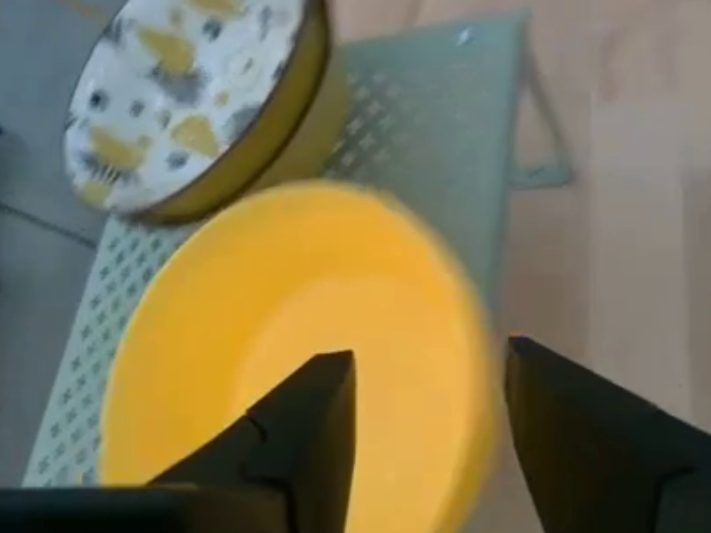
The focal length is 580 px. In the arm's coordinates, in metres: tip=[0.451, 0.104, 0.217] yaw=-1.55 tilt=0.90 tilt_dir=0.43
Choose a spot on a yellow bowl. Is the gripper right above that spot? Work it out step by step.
Yellow bowl: at (317, 272)
Spot straight below the gripper: (589, 470)
Error right in the picture ≈ -0.059 m
Error up in the picture ≈ 0.053 m
Picture right, in the arm's axes = (cos(yaw), sin(yaw)) = (cos(-1.55), sin(-1.55)) = (0.021, -1.000)
Picture up, in the arm's axes = (-sin(yaw), cos(yaw)) = (1.000, 0.021)
Move = error right × picture right + error up × picture up = -0.059 × (0.021, -1.000) + 0.053 × (1.000, 0.021) = (0.052, 0.060) m
New position = tip + move = (0.451, 0.104) + (0.052, 0.060) = (0.503, 0.164) m
Distance to move = √(0.052² + 0.060²) = 0.079 m
Lined up (within 0.02 m)? 0.079 ≥ 0.02, so no
